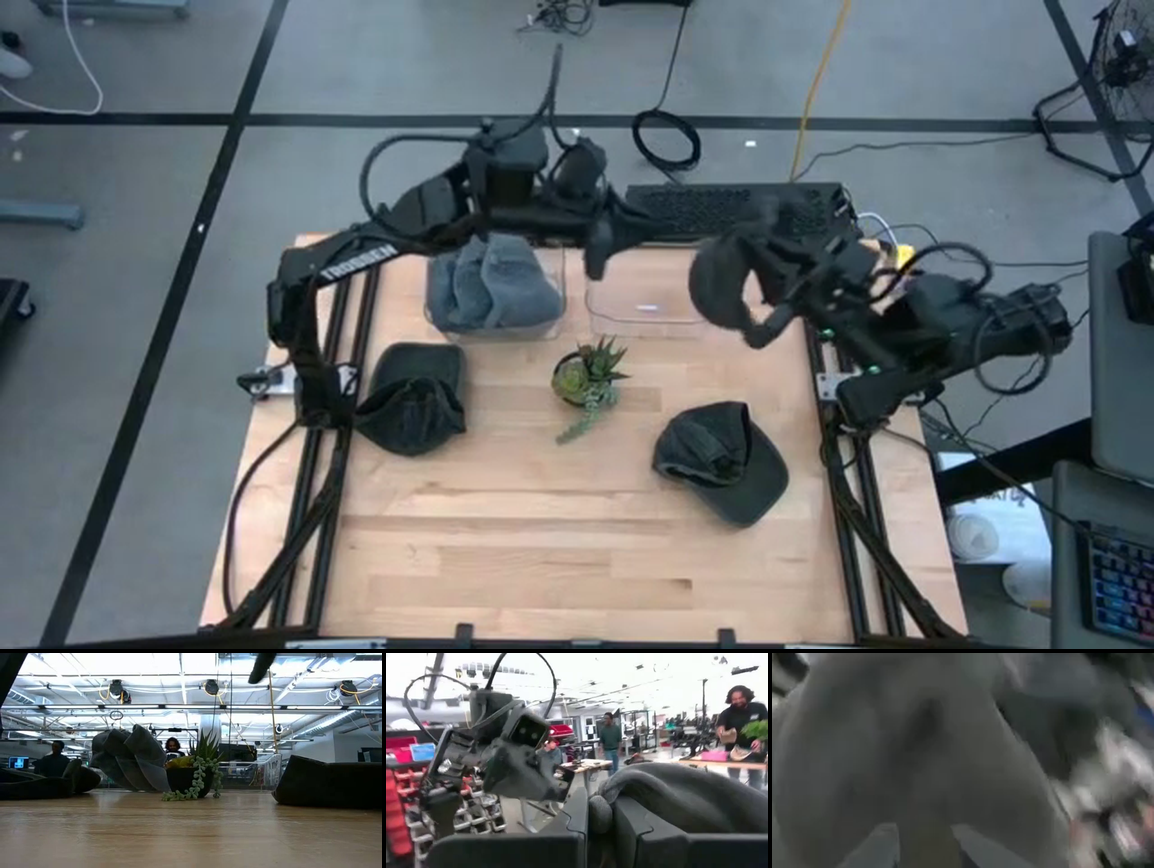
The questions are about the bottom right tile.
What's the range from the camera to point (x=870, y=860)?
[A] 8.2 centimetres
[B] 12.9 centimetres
[A]
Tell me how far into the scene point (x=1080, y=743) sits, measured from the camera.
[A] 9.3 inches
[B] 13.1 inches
[A]
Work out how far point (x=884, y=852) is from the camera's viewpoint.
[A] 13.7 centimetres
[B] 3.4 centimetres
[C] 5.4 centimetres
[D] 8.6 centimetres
[D]
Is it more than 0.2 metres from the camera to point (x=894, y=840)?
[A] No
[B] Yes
[A]
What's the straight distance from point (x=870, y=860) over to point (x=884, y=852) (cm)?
0.5 centimetres
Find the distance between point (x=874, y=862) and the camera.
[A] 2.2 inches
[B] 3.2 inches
[B]
